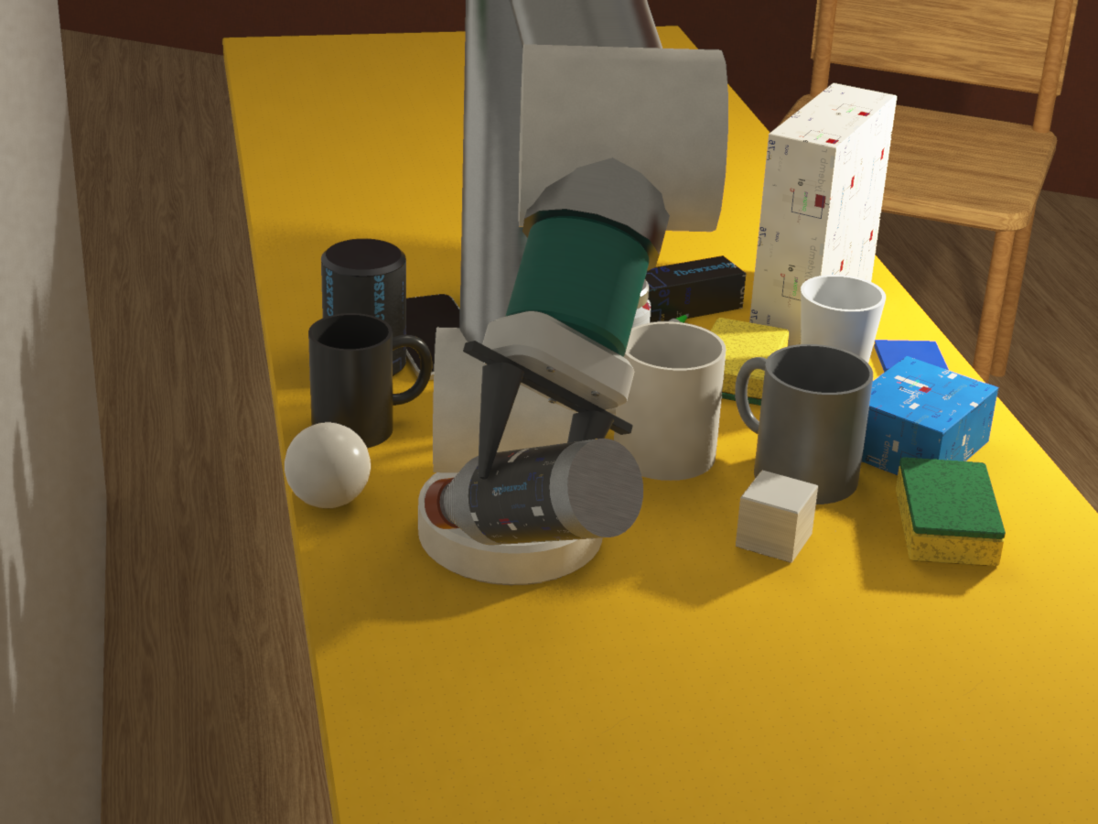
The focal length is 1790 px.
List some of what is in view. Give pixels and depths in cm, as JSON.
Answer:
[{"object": "box", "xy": [820, 200], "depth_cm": 159.5}, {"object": "block", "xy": [776, 515], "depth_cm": 135.1}]

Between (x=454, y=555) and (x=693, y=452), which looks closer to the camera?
(x=454, y=555)

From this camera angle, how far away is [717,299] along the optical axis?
5.674 feet

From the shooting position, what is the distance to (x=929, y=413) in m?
1.467

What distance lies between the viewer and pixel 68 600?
186.5 cm

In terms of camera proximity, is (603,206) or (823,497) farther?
(823,497)

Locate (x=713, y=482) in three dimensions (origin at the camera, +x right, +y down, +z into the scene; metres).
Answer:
(0.134, 0.057, 1.464)

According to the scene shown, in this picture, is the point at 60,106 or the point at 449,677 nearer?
the point at 449,677

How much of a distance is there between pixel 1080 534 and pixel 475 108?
0.587 m

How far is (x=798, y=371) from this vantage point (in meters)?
1.472

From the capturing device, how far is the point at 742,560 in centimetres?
136.5

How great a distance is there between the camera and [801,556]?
4.506 feet

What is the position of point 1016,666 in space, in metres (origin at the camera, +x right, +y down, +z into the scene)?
(0.329, 0.179, 1.262)

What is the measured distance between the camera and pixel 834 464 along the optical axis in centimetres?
142.3

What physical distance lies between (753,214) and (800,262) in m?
0.333

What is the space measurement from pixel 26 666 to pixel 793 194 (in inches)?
30.27

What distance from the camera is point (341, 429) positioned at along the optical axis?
4.549ft

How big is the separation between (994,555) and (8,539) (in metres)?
0.744
